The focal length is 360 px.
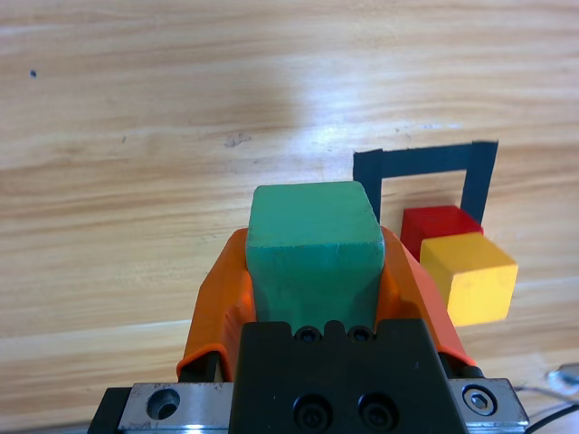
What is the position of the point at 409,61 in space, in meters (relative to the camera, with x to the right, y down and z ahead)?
(0.074, -0.097, 0.217)

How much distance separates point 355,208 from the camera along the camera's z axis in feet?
0.384

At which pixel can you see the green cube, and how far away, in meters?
[314,249], 0.104 meters

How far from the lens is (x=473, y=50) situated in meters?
0.217

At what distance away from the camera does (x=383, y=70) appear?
218mm

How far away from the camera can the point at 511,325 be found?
12.98 inches

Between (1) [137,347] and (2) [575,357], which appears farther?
(2) [575,357]

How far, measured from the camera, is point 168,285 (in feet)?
0.907

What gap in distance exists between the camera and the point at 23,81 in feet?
0.671

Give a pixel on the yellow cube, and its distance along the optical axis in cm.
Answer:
(469, 276), 19.7 cm

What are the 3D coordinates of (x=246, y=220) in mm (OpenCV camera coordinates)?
(-30, 0, 257)

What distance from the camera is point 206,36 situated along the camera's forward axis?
0.202 metres

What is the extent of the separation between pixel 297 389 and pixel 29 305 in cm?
29.4

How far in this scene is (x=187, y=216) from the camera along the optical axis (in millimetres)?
252

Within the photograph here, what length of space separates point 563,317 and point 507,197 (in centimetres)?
15.7

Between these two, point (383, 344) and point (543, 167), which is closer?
point (383, 344)

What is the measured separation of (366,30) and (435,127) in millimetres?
78

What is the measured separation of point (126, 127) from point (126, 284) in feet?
0.401

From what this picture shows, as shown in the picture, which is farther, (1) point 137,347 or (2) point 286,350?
(1) point 137,347
